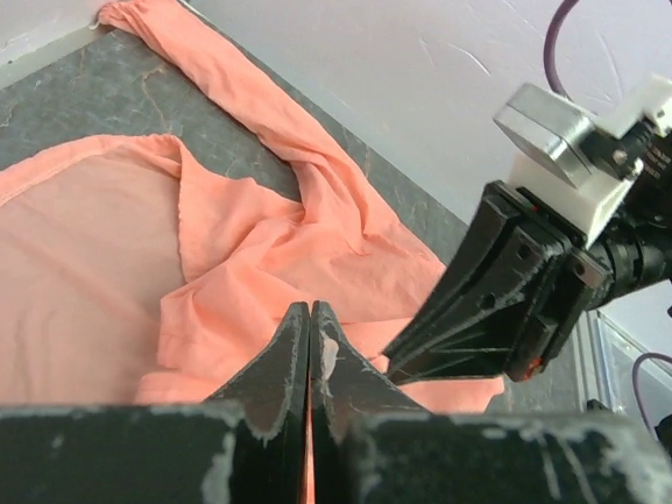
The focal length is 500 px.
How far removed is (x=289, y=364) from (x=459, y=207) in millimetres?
701

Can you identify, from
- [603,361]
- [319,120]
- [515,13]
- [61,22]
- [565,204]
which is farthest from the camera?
[603,361]

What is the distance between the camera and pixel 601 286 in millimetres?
248

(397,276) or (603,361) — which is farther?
(603,361)

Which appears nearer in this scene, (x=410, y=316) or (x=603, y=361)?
(x=410, y=316)

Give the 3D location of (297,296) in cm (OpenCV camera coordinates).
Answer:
(-3.4, 3.8, 43.1)

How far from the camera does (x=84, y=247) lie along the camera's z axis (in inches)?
14.45

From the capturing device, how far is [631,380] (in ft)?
2.532

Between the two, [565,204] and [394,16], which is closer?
[565,204]

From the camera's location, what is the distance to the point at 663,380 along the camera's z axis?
2.738ft

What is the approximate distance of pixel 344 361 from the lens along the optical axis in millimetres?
97

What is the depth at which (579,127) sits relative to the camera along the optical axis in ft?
0.714

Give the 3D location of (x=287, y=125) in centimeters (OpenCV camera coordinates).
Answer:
(-5.5, -14.0, 55.3)

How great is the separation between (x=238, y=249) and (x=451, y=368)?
211 millimetres

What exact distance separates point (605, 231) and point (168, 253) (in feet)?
1.028

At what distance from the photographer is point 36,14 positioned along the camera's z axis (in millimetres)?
437

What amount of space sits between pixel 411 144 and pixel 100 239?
18.75 inches

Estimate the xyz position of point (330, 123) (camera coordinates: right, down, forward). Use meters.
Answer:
(-0.009, -0.173, 0.681)

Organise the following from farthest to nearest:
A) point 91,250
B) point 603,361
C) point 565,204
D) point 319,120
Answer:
point 603,361
point 319,120
point 91,250
point 565,204

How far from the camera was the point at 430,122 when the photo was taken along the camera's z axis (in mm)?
703

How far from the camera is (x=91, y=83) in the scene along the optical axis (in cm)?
46.4

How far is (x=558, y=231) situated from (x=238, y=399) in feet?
0.704

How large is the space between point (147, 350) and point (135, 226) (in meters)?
0.108
